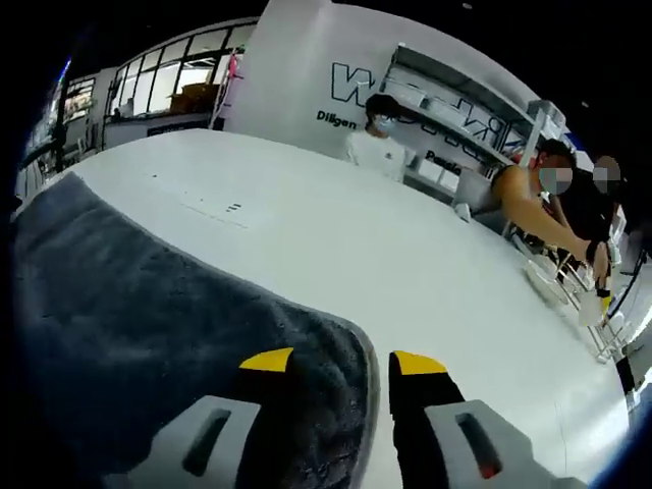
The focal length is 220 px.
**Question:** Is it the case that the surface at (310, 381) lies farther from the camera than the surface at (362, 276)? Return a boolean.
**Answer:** False

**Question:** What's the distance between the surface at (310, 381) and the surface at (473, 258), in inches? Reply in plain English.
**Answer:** Estimated: 15.8 inches.

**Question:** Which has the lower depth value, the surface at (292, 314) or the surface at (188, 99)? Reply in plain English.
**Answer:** The surface at (292, 314), by the look of it.

